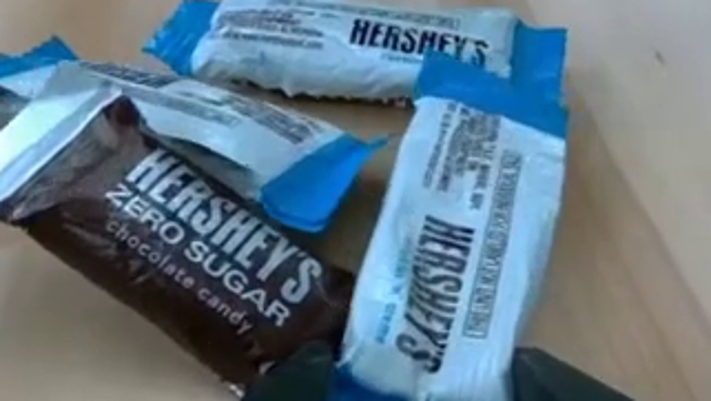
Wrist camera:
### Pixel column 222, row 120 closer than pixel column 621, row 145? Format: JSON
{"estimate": true}

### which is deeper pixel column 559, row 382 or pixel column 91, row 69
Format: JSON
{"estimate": "pixel column 91, row 69"}

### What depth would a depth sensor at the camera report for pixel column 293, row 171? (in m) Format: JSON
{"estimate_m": 0.128}

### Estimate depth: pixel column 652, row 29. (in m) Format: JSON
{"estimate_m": 0.199}

